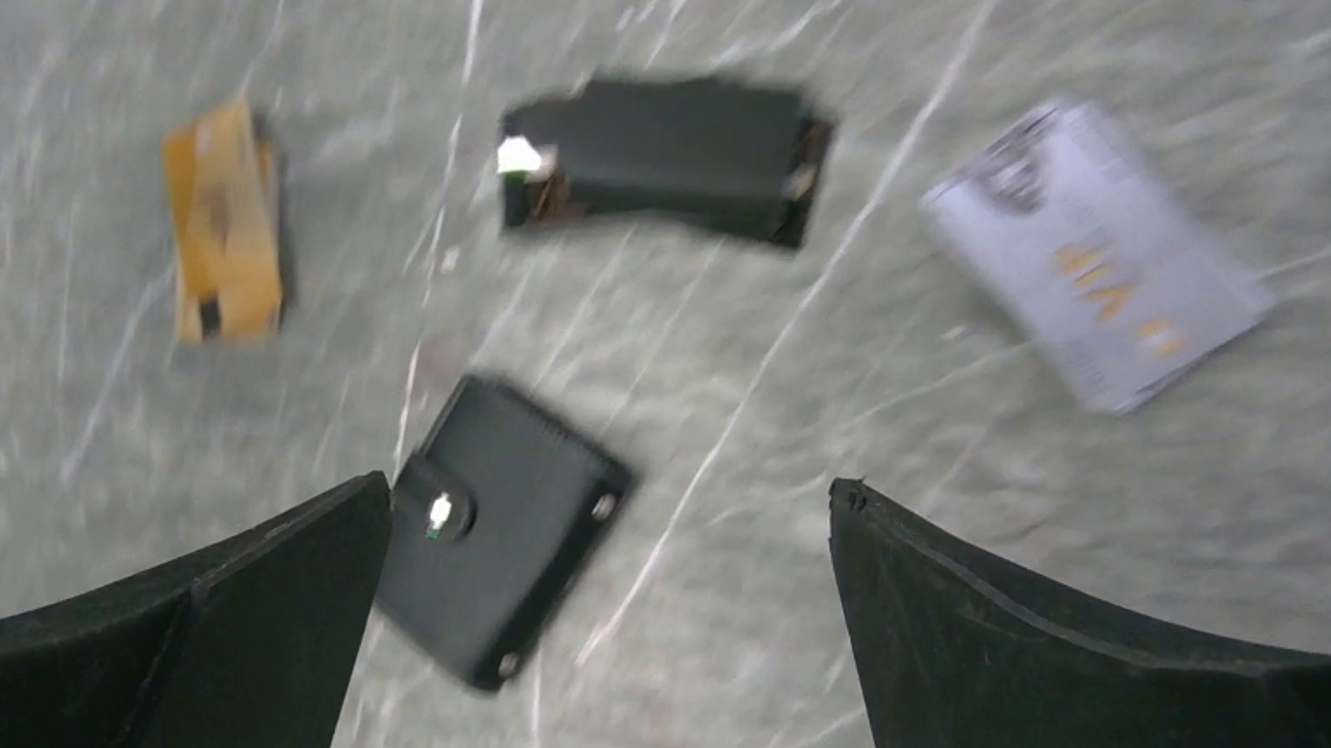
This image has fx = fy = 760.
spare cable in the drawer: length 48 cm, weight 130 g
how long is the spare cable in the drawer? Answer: The spare cable is 48 cm long.
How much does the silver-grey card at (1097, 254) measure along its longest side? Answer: 0.094 meters
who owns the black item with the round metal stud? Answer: can't tell from the photo
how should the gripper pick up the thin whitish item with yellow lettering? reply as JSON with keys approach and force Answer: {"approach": "pinch across its narrower width, keeping it level", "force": "light, so it doesn't bend or crease"}
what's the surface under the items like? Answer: It's a grey, marble-look surface with white veins running across it.
